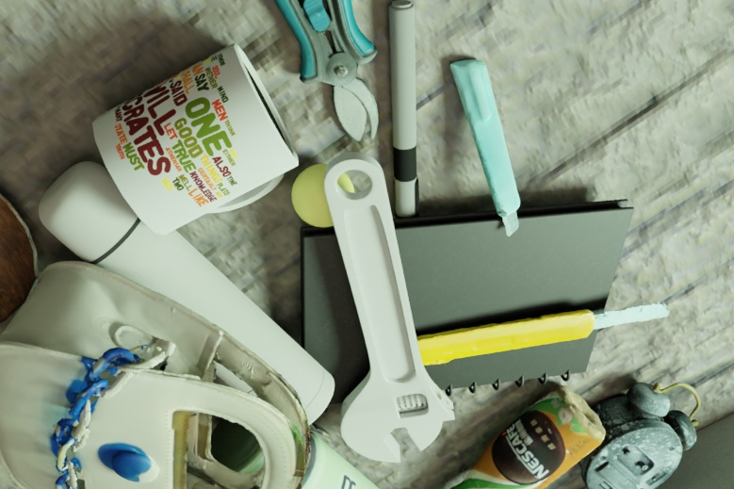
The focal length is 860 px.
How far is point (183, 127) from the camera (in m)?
0.47
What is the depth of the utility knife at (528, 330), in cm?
63.9
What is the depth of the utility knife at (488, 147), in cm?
55.4
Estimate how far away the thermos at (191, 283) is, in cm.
55.8
